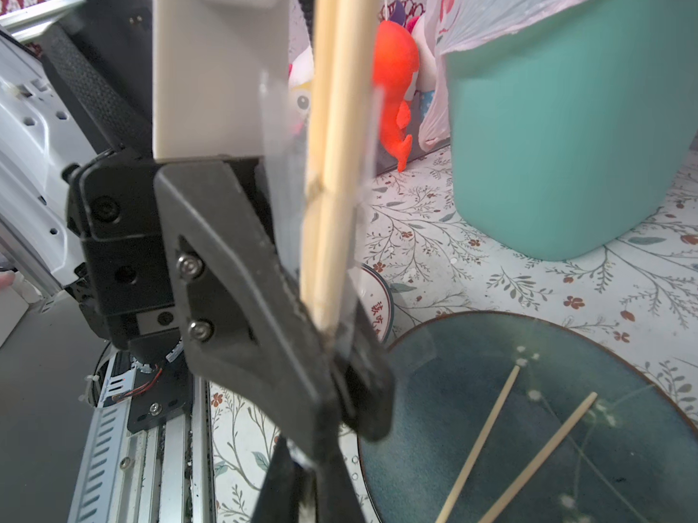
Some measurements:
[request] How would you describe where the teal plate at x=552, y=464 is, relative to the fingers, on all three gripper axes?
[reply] 170 millimetres to the right, 127 millimetres down and 82 millimetres forward.
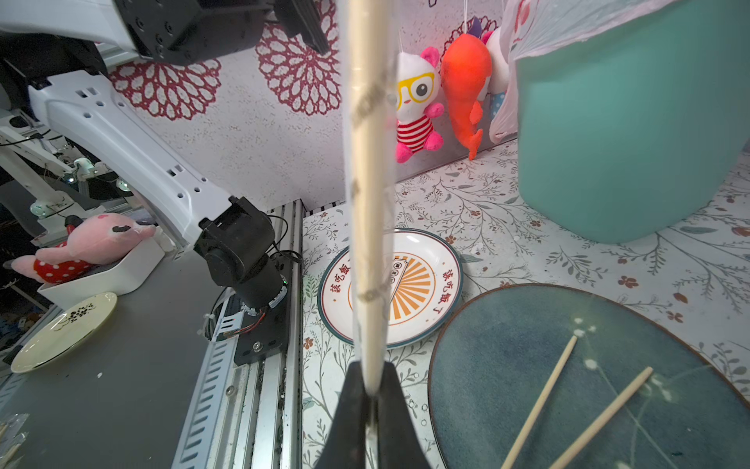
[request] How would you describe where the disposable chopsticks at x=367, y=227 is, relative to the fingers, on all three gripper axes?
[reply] 1 millimetre to the left, 62 millimetres up and 10 millimetres back.
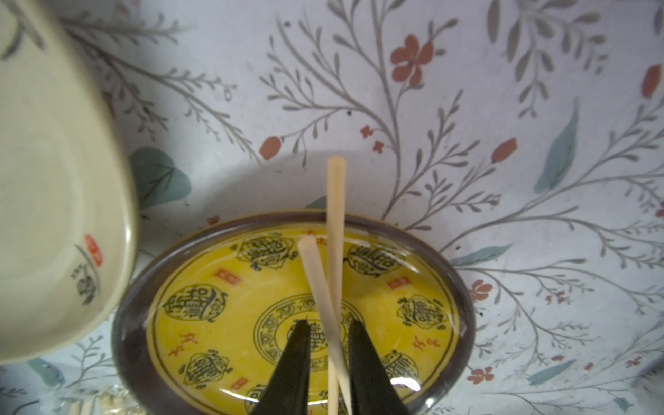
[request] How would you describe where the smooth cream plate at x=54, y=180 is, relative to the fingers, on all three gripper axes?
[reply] 88 millimetres to the left, 61 millimetres up and 6 millimetres forward.
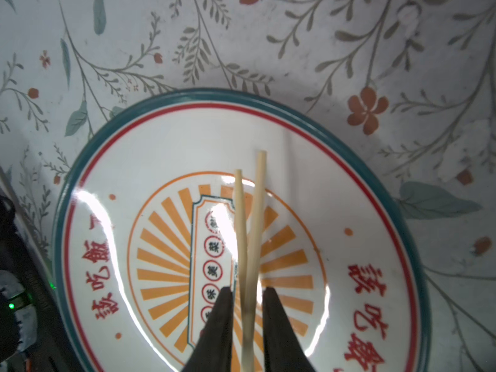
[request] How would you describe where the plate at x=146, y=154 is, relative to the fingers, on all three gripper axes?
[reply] 57 millimetres to the left, 50 millimetres up and 45 millimetres forward.
